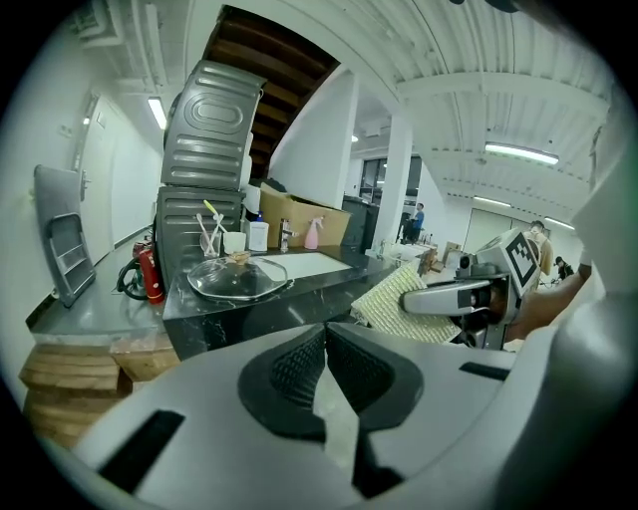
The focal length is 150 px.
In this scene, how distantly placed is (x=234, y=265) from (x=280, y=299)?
251 mm

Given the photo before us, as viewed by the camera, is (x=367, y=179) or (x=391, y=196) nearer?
(x=391, y=196)

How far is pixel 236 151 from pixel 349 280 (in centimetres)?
98.7

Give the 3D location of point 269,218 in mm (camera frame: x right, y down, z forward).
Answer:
(-362, -235, 1026)

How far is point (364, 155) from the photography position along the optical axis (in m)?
5.084

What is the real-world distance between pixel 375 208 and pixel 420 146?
6.840 ft

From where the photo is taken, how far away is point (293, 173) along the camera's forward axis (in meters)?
1.885

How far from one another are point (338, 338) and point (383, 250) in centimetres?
164.6

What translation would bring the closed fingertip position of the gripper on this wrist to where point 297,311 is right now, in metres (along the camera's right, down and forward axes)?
(-0.075, 0.121, 0.309)

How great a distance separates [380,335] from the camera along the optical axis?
8.2cm

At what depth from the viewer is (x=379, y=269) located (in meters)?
0.758

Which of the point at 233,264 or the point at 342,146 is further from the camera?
the point at 342,146

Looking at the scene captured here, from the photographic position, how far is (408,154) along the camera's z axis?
1.620 metres

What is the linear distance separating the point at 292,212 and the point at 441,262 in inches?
262.23

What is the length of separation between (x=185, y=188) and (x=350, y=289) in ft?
3.327

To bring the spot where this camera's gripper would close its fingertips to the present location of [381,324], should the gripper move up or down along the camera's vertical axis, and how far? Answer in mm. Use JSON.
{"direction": "down", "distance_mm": 37}

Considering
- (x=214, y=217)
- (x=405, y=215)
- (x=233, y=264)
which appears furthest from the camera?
(x=405, y=215)

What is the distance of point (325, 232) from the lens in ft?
3.519

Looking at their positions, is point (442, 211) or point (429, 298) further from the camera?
point (442, 211)

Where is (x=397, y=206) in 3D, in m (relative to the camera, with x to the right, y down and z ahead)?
(0.969, -0.570, 1.745)

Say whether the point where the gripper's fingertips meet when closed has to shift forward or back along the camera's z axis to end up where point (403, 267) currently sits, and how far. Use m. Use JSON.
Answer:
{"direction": "forward", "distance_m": 0.056}

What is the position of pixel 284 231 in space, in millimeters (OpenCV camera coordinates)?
(-200, -112, 820)

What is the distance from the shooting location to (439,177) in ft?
11.677

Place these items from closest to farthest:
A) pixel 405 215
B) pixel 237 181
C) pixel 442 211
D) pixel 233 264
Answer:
pixel 233 264
pixel 237 181
pixel 405 215
pixel 442 211

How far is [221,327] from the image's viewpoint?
11.03 inches

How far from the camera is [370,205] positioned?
1865 millimetres

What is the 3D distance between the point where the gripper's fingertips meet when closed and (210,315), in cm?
29.1
